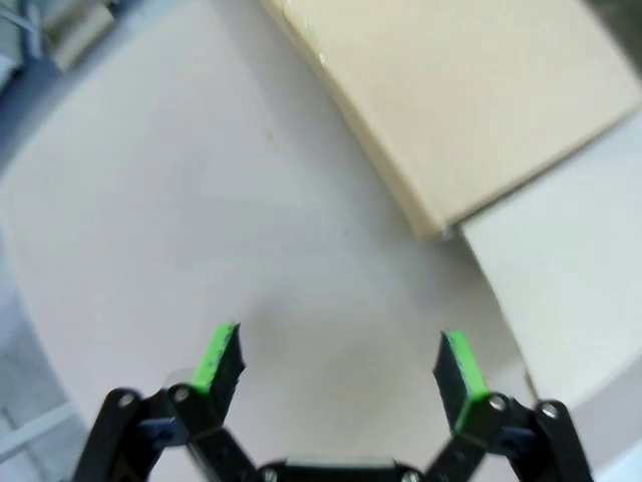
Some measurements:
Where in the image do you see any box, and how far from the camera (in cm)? (471,100), 14.2 centimeters
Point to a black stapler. No black stapler in this image
